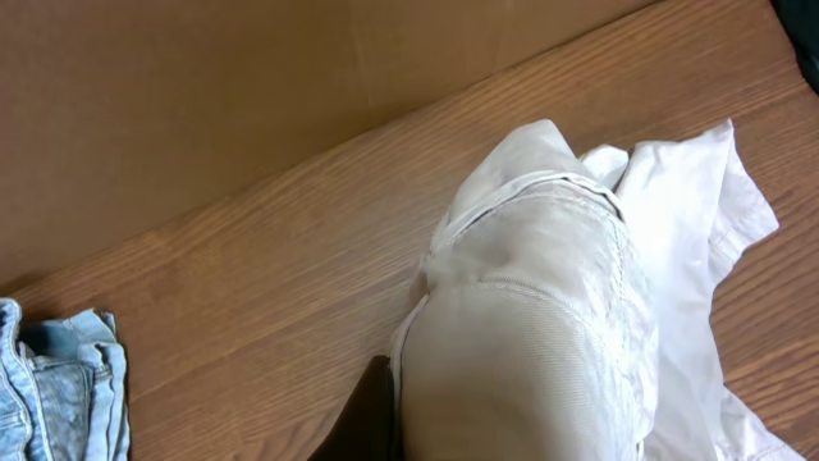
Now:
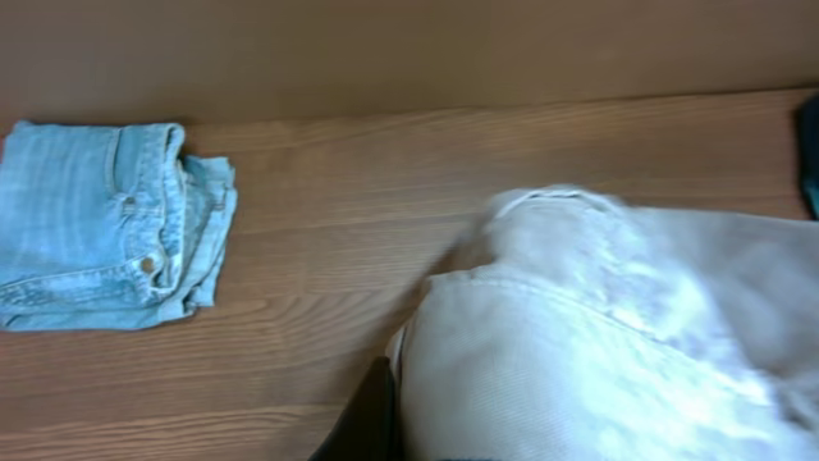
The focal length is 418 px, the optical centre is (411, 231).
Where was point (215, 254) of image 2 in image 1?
[114, 439]
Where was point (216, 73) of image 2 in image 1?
[16, 221]
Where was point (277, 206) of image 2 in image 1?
[177, 343]
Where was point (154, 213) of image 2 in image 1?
[13, 422]
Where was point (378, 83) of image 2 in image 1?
[237, 151]
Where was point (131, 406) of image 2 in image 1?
out of view
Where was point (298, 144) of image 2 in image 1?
[181, 252]
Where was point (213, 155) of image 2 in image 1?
[77, 309]
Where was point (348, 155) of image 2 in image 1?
[245, 245]
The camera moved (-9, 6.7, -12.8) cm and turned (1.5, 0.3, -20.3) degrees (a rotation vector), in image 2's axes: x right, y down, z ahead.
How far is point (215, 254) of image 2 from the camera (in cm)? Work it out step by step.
In image 1: (114, 439)
Lens distortion: small
Without the rotation = (114, 439) rotated by (-1.5, -0.3, 20.3) degrees = (51, 335)
Disparity in x = 51 - 215 = -164 px
Pixels from centre = 51 - 411 = -360 px
Depth = (focal length * move right - pixels from centre * move ahead) / disparity = (418 * (-9) - (-360) * (-12.8)) / (-164) = (-3762 - 4608) / (-164) = -8370 / (-164) = 51.0 cm
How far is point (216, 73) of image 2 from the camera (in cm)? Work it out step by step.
In image 1: (16, 221)
Lens distortion: small
Without the rotation = (16, 221) rotated by (-1.5, -0.3, 20.3) degrees = (40, 95)
Disparity in x = 40 - 216 = -176 px
Pixels from centre = 40 - 411 = -371 px
Depth = (focal length * move right - pixels from centre * move ahead) / disparity = (418 * (-9) - (-371) * (-12.8)) / (-176) = (-3762 - 4748.8) / (-176) = -8510.8 / (-176) = 48.4 cm
